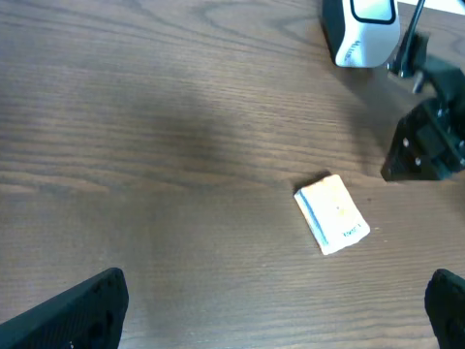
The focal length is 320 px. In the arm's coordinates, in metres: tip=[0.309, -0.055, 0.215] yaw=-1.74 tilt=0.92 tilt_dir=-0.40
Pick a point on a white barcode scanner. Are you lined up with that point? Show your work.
White barcode scanner: pixel (358, 20)
Going straight down, the gripper lands at: (203, 307)
Offset right in the picture ~ 0.151 m
Offset up in the picture ~ 0.340 m
Picture right, in the arm's axes = (cos(yaw), sin(yaw)) = (cos(-1.74), sin(-1.74)) = (-0.168, -0.986)
Picture up, in the arm's axes = (-sin(yaw), cos(yaw)) = (0.986, -0.168)
Move = offset right * picture right + offset up * picture up = 0.151 * (-0.168, -0.986) + 0.340 * (0.986, -0.168) = (0.310, -0.206) m
Goal = tip + move = (0.309, -0.055) + (0.310, -0.206) = (0.619, -0.261) m
Length of the move = sqrt(0.310**2 + (-0.206)**2) = 0.372 m
Lined up (within 0.02 m)? 0.372 >= 0.02, so no
